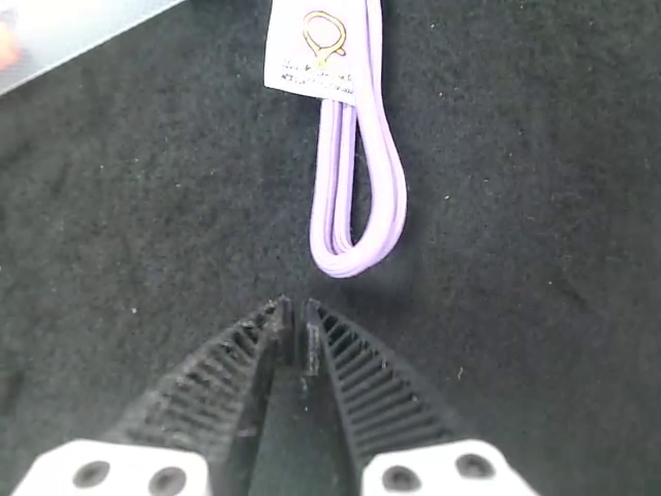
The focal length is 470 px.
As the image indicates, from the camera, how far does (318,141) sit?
0.151m

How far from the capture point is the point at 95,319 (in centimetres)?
14.5

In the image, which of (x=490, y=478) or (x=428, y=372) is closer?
(x=490, y=478)

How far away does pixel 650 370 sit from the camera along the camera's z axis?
0.148 metres

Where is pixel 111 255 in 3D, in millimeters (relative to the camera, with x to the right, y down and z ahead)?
(-67, 4, 147)

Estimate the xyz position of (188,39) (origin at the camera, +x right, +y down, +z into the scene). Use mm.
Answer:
(-44, -66, 151)

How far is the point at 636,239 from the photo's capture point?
0.153 metres

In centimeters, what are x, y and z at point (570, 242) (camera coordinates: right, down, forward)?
(7.9, 0.0, 15.2)

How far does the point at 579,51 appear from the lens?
0.156 meters

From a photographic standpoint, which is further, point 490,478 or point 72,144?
point 72,144

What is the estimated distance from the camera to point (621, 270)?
152mm

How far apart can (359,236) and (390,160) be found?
0.026 meters

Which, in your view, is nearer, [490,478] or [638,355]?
[490,478]

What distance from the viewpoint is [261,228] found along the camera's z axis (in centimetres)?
14.9

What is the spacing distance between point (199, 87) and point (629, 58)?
14.3 centimetres

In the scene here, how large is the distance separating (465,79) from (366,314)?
84mm

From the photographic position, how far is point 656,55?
0.517 ft

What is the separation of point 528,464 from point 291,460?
7.4 cm

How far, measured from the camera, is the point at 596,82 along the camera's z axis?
0.156 metres

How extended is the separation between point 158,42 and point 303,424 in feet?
0.421

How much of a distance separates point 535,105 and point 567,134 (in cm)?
1.4
